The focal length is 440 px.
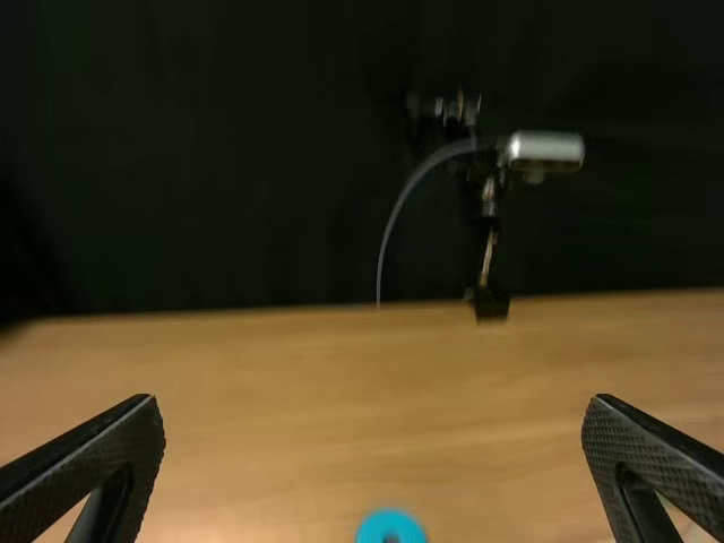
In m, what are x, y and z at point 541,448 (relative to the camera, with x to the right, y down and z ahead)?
(0.181, 0.185, 0.452)

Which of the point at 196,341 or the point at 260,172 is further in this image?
the point at 260,172

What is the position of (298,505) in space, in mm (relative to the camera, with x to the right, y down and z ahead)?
(-61, 213, 397)

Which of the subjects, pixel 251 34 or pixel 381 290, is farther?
pixel 381 290

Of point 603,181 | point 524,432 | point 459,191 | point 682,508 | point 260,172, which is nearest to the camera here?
point 682,508

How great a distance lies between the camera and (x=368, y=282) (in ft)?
2.371

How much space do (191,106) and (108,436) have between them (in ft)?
1.863

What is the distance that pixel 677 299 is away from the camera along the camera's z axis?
0.682 m

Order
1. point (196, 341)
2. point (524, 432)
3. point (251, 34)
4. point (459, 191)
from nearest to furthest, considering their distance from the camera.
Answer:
1. point (524, 432)
2. point (251, 34)
3. point (196, 341)
4. point (459, 191)

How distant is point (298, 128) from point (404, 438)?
40.5 cm

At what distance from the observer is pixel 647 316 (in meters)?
0.644

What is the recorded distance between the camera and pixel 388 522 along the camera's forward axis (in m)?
0.362

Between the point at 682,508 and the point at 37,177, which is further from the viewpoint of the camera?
the point at 37,177

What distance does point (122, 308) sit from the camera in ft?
2.293

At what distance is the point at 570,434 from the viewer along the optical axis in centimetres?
46.8

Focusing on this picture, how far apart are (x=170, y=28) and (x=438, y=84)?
0.332 metres

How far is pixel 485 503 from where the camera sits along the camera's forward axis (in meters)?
0.403

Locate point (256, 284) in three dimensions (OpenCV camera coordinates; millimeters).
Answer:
(-174, 24, 703)

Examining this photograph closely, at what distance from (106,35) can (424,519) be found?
615mm

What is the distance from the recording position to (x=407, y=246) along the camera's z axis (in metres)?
0.697

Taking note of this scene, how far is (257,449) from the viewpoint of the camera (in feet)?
1.452

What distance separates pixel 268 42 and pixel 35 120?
1.005 ft

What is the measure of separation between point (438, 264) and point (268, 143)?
1.055 feet
